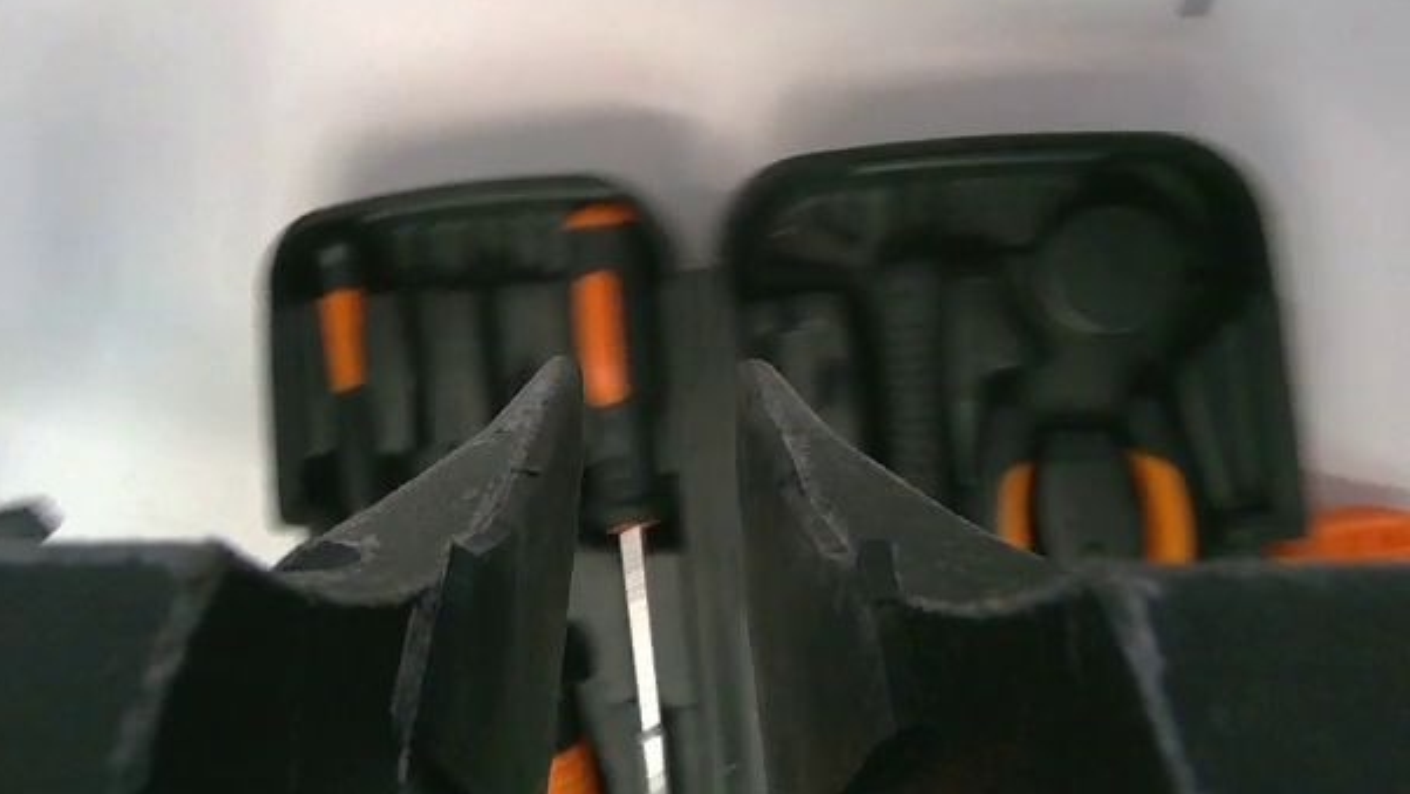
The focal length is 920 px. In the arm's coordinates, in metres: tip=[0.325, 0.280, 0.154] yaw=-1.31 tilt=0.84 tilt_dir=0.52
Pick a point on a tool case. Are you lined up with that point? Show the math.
Tool case: pixel (1031, 319)
Going straight down, the gripper lands at: (768, 296)
Offset right in the image ≈ 0.071 m
Offset up in the image ≈ -0.005 m
Image right, in the arm's axes = (cos(yaw), sin(yaw)) = (cos(-1.31), sin(-1.31)) = (0.258, -0.966)
Image up, in the arm's axes = (-sin(yaw), cos(yaw)) = (0.966, 0.258)
Move = offset right · image right + offset up · image up = 0.071 · (0.258, -0.966) + (-0.005) · (0.966, 0.258) = (0.013, -0.070) m
New position = tip + move = (0.325, 0.280) + (0.013, -0.070) = (0.338, 0.210) m
Distance to move = √(0.013² + (-0.070)²) = 0.071 m
Lined up (within 0.02 m)? 0.071 ≥ 0.02, so no
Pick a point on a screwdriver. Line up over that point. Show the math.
Screwdriver: pixel (621, 495)
Going straight down, the gripper lands at: (768, 296)
Offset right in the image ≈ -0.044 m
Offset up in the image ≈ -0.063 m
Image right, in the arm's axes = (cos(yaw), sin(yaw)) = (cos(-1.31), sin(-1.31)) = (0.258, -0.966)
Image up, in the arm's axes = (-sin(yaw), cos(yaw)) = (0.966, 0.258)
Move = offset right · image right + offset up · image up = -0.044 · (0.258, -0.966) + (-0.063) · (0.966, 0.258) = (-0.072, 0.026) m
New position = tip + move = (0.325, 0.280) + (-0.072, 0.026) = (0.253, 0.306) m
Distance to move = √((-0.072)² + 0.026²) = 0.077 m
Lined up to begin with (within 0.02 m)? 0.077 ≥ 0.02, so no
